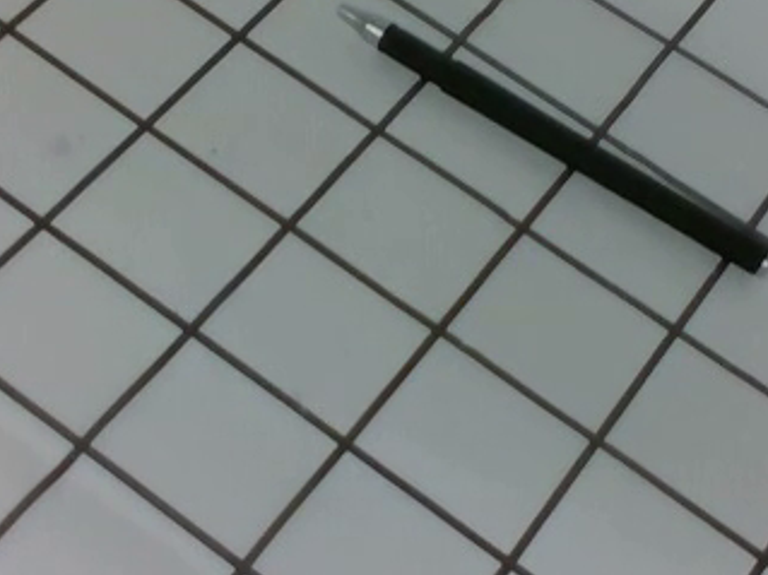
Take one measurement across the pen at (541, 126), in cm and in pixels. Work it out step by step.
Physical span ≈ 14.1 cm
Edges: (340, 8), (767, 260)
Span in the image = √((767 − 340)² + (260 − 8)²) = 496 px
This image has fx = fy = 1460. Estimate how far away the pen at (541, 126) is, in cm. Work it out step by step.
Distance = focal length × physical span ÷ span in the image = 1460 × 14.1 ÷ 496 = 41.5 cm
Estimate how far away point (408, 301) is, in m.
0.389
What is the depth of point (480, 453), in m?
0.372
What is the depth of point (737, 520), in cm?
37.3
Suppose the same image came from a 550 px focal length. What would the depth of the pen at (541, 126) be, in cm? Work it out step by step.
Distance = focal length × physical span ÷ span in the image = 550 × 14.1 ÷ 496 = 15.6 cm
